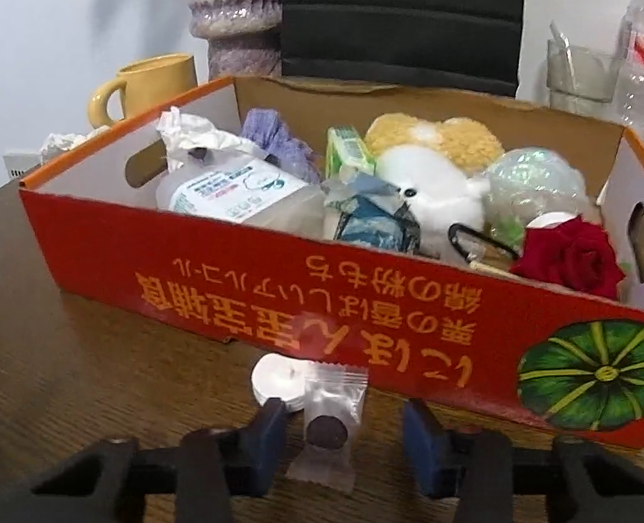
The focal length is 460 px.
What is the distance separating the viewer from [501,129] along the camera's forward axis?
1.045 ft

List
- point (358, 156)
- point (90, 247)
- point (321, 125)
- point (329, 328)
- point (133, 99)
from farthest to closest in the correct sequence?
1. point (133, 99)
2. point (321, 125)
3. point (358, 156)
4. point (90, 247)
5. point (329, 328)

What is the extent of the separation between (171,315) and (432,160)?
0.541 ft

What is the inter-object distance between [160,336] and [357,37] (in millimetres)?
375

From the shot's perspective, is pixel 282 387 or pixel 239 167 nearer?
pixel 282 387

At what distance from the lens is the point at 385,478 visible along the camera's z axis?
0.504 ft

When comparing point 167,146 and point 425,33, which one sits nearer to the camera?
point 167,146

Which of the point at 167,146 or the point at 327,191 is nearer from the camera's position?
the point at 327,191

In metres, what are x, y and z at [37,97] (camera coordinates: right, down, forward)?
(-0.666, -0.395, 0.891)

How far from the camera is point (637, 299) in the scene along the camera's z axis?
19.3 centimetres

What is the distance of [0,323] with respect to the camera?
236 mm

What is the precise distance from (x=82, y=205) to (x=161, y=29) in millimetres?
623

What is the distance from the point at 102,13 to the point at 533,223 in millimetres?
829

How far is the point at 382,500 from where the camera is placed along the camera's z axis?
14.7 cm

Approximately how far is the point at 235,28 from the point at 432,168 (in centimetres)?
36.4

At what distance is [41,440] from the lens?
16.7cm

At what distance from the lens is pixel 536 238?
21.8cm

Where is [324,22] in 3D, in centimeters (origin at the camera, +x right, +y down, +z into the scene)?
(0.0, -25.7, 45.3)

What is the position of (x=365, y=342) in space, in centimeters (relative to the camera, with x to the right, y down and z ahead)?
(1.6, 3.0, 17.2)

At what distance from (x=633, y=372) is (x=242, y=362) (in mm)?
160

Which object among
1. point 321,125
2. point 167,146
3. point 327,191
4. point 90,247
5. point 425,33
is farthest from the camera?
point 425,33

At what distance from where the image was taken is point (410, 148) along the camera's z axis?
270 mm

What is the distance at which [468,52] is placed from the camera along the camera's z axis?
0.409 meters
